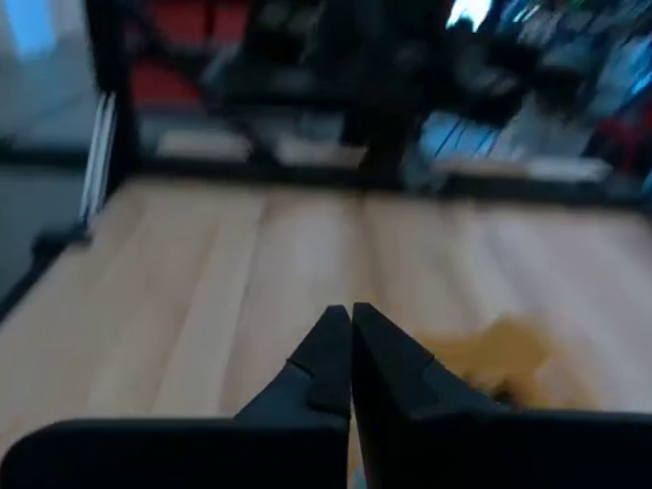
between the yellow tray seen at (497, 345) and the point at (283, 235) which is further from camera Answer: The point at (283, 235)
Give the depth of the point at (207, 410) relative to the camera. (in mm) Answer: About 306 mm
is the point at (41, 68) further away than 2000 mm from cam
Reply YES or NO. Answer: YES
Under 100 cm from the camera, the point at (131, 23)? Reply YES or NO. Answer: YES
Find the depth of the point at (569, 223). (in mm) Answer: About 611 mm
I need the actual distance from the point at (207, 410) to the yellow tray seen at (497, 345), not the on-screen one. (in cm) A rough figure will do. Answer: About 22 cm
